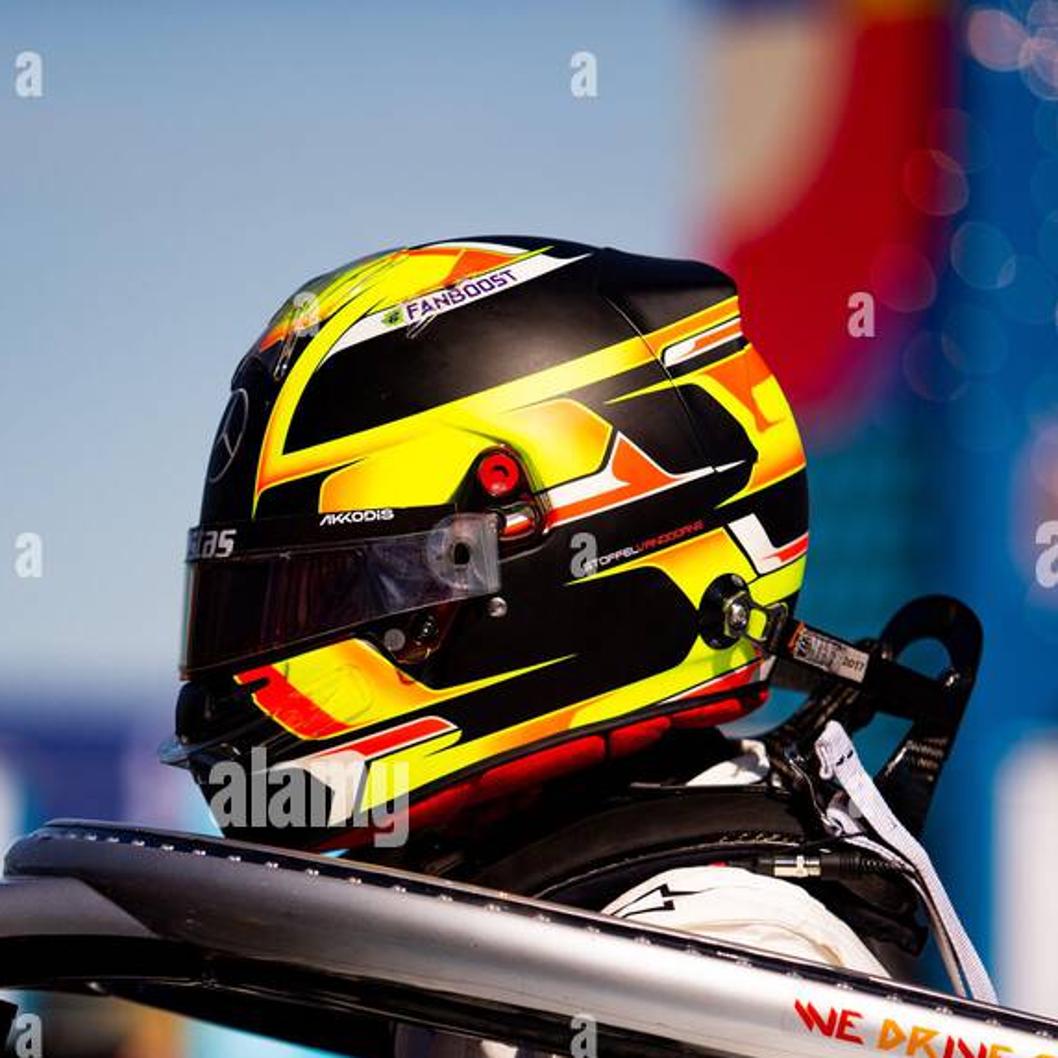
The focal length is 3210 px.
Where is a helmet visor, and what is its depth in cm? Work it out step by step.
Pixel: (326, 578)
Edge pixels: (185, 609), (500, 542)
Apparent span = √((500 - 185)² + (609 - 542)²) = 322 px
True span ≈ 15.5 cm
Depth = focal length × true span / apparent span = 3210 × 15.5 / 322 = 154.5 cm
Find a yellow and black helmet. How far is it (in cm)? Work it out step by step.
Pixel: (483, 535)
Edge pixels: (174, 761), (742, 337)
Apparent span = √((742 - 174)² + (761 - 337)²) = 709 px
True span ≈ 34.5 cm
Depth = focal length × true span / apparent span = 3210 × 34.5 / 709 = 156.2 cm
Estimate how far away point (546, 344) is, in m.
1.560
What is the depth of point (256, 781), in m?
1.597
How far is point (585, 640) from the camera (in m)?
1.560
